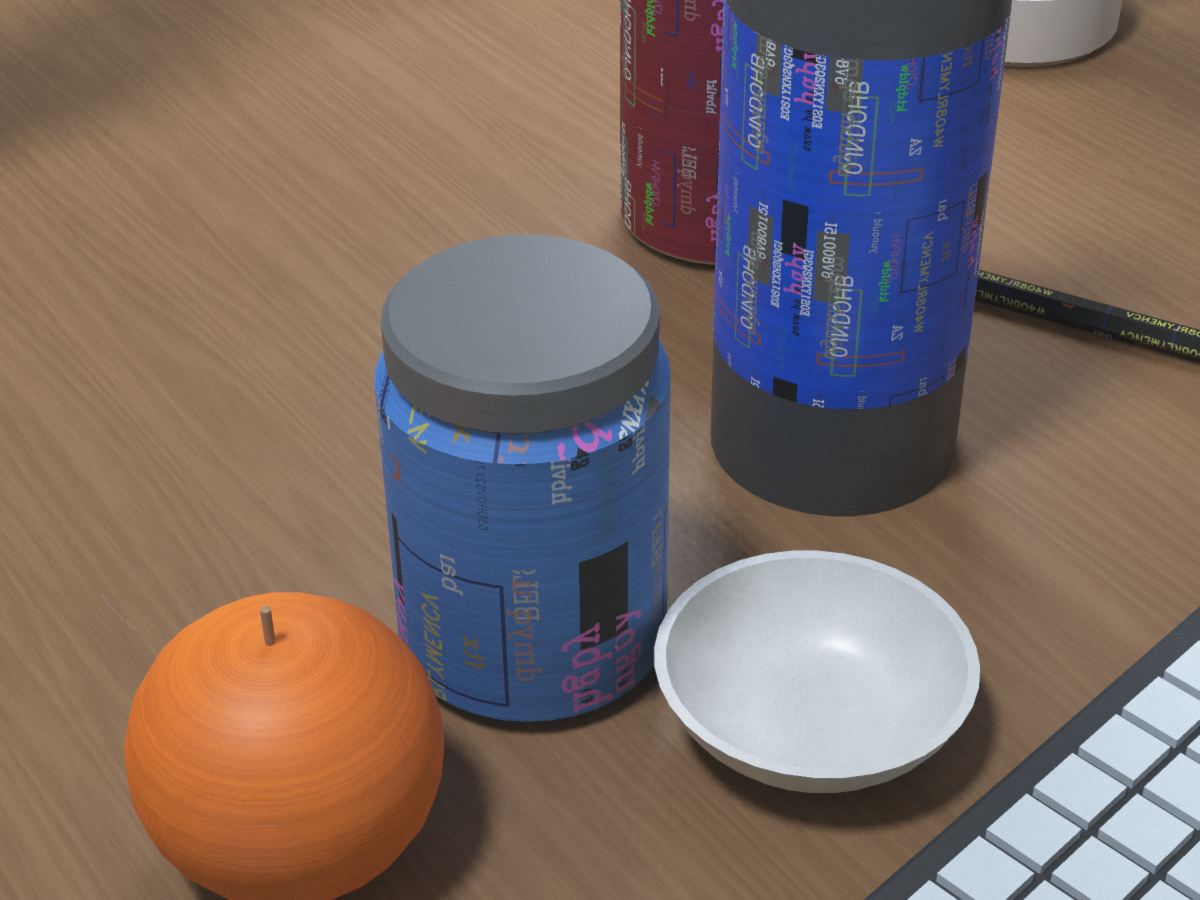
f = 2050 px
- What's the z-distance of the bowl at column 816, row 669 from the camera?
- About 0.552 meters.
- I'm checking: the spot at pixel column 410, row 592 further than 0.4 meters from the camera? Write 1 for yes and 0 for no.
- 1
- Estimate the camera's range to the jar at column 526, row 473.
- About 0.483 meters.
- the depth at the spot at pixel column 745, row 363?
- About 0.591 meters.
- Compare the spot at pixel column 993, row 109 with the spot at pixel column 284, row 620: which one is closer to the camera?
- The spot at pixel column 284, row 620.
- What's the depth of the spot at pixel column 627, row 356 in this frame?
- About 0.483 meters.
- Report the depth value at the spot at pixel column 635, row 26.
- About 0.672 meters.
